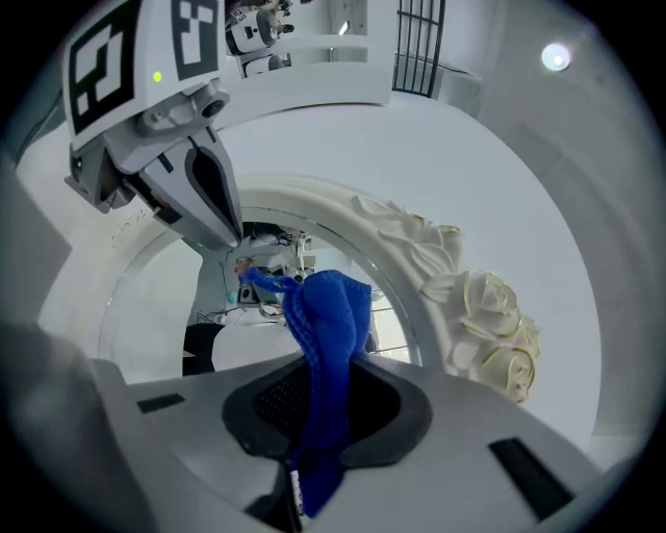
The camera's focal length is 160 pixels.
**What distance is the point at x=402, y=210 from the camera at? Tell me briefly.**
Along the camera's viewing axis, the point at x=402, y=210 is 13.3cm out.

**Calculate the distance from the blue cloth at x=328, y=311 to the point at x=412, y=227. Tell me briefly.**
The 3D distance between the blue cloth at x=328, y=311 and the point at x=412, y=227 comes to 9.5cm.

**what is distance of the point at x=398, y=262 to the camera
Tell me briefly.**
Along the camera's viewing axis, the point at x=398, y=262 is 12.0cm out.

**am i right that the point at x=412, y=227 is further from camera than the blue cloth at x=328, y=311
(Y/N)**
Y

